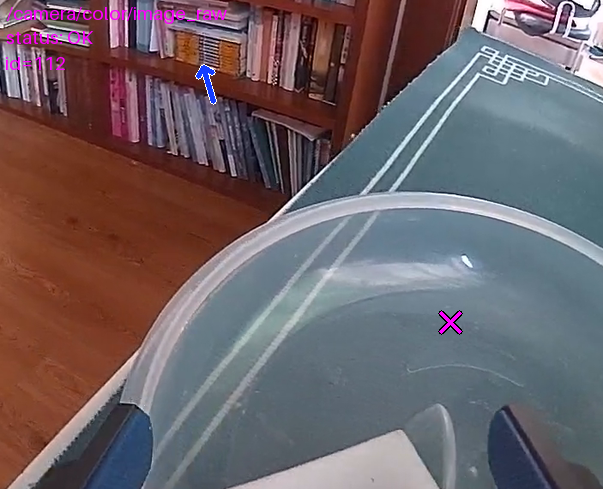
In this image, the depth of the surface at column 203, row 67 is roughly 1.33 metres.
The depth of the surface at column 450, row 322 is 0.21 metres.
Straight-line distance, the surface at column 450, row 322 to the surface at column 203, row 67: 1.27 metres.
